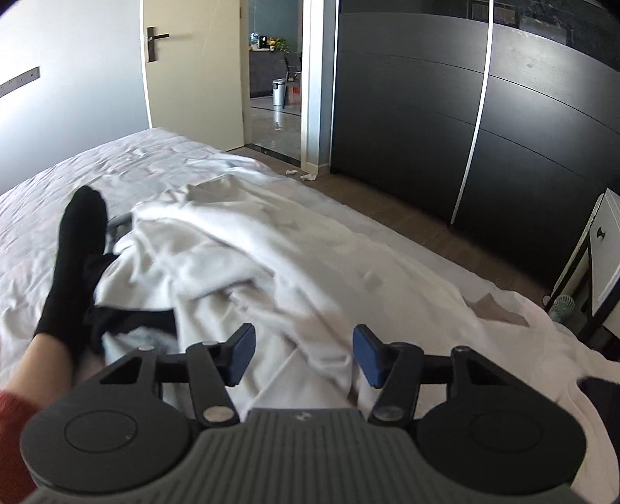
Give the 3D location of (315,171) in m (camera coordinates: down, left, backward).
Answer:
(-0.583, -0.073, -1.817)

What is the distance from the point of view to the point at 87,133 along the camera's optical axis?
1.40 metres

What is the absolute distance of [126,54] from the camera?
4.160 ft

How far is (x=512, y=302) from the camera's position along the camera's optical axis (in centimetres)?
33.1

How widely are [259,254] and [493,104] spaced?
1227 millimetres

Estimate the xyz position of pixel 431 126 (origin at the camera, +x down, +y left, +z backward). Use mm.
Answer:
(-637, -601, -1169)

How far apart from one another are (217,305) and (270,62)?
5.17m

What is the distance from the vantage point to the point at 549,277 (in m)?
0.97

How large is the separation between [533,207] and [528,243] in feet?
0.56

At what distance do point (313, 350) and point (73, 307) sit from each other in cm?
27.7

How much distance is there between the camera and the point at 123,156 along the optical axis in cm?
81.1

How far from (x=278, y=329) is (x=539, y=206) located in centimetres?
125.4

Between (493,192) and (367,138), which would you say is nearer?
(493,192)

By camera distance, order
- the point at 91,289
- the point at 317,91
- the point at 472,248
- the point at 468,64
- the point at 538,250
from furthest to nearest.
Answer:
the point at 317,91
the point at 472,248
the point at 538,250
the point at 468,64
the point at 91,289

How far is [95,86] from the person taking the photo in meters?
1.26

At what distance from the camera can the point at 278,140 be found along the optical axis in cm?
248.4

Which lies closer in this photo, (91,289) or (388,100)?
(91,289)

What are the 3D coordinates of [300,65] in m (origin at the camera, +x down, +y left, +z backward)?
(-2.664, 0.046, -3.310)

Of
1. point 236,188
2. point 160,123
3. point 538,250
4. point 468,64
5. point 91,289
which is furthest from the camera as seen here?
point 160,123

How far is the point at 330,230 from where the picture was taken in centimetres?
41.3

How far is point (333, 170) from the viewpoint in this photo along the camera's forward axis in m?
1.82

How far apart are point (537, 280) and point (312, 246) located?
1.27m

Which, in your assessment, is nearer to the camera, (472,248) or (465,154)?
(465,154)
